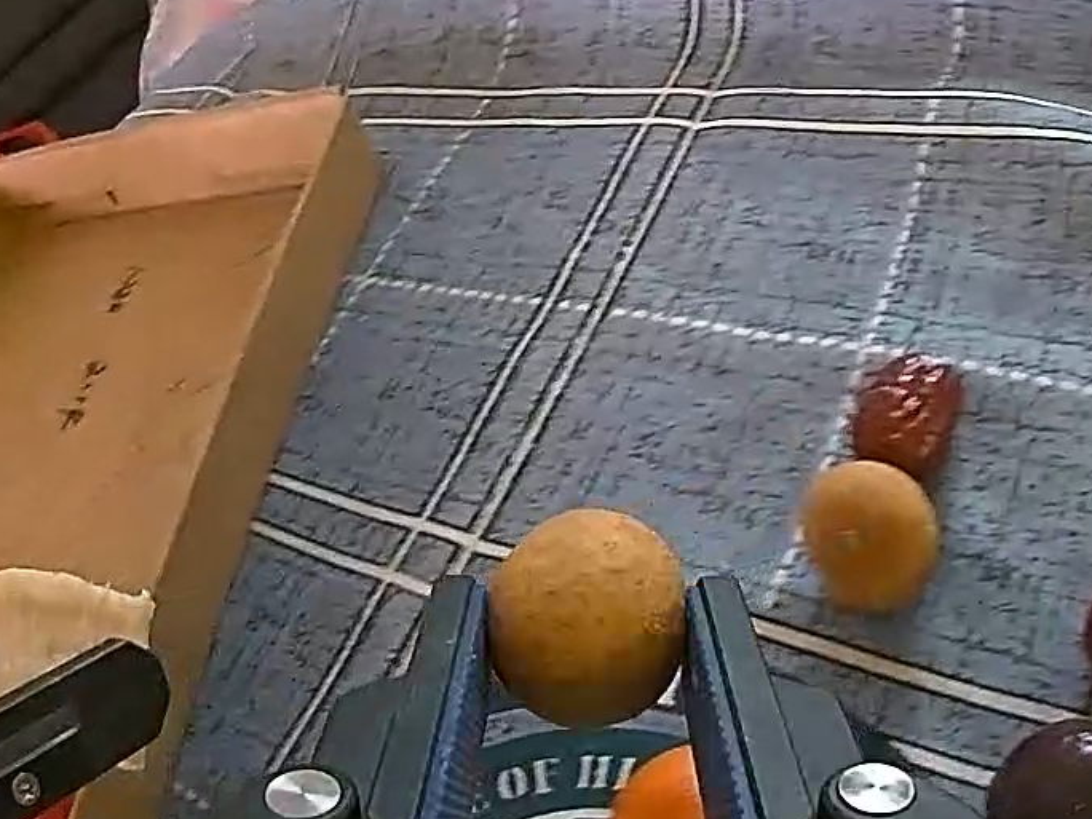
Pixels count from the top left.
check: width of the tan round fruit seen at (x=593, y=591) < 2 in?
1. No
2. Yes
2
Can you tell how far the blue plaid cloth seen at (x=752, y=72) is from the camera?
1. 11.3 in
2. 19.4 in
3. 3.9 in
4. 6.6 in
1
